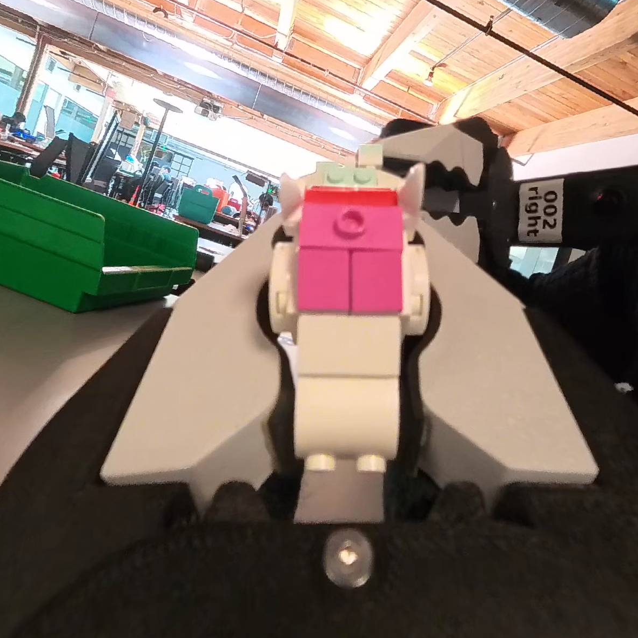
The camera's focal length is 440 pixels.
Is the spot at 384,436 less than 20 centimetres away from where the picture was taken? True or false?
true
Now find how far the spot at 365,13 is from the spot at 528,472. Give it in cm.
553.6 centimetres
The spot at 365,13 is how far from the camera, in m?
4.376 metres
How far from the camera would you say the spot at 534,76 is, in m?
3.829 metres
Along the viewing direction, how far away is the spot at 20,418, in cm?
27.4 centimetres
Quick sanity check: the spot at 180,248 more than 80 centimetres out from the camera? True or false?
false
